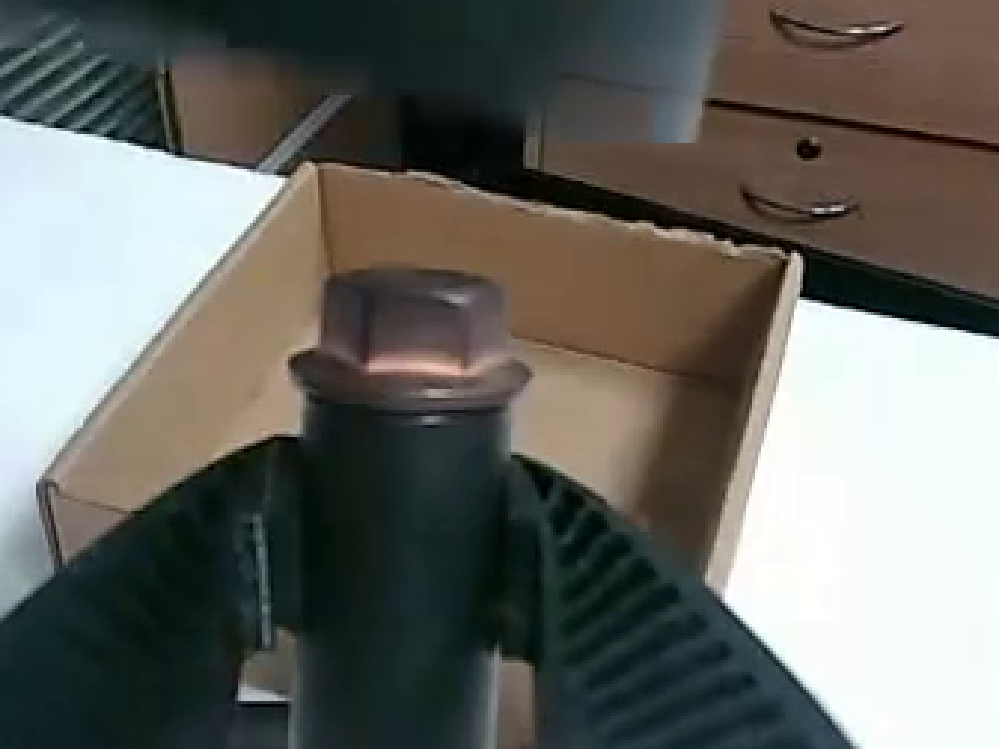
In terms of distance to the camera, between the copper-coloured hex-head bolt at (411, 343) and the cardboard box at (649, 331) the larger belongs to the cardboard box.
For the copper-coloured hex-head bolt at (411, 343), the width is 2 cm.
